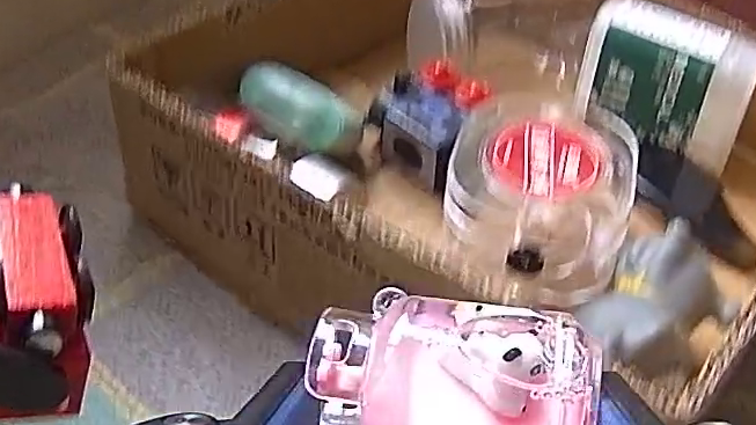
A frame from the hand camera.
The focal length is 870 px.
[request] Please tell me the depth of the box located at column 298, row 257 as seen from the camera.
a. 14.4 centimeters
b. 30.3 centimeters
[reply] b. 30.3 centimeters
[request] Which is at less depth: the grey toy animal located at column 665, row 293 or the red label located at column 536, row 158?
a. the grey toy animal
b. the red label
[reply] a. the grey toy animal
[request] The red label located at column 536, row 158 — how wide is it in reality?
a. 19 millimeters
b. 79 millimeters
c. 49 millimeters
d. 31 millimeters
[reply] c. 49 millimeters
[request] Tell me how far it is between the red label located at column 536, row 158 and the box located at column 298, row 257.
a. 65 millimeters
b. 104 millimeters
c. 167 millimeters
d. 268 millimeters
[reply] b. 104 millimeters
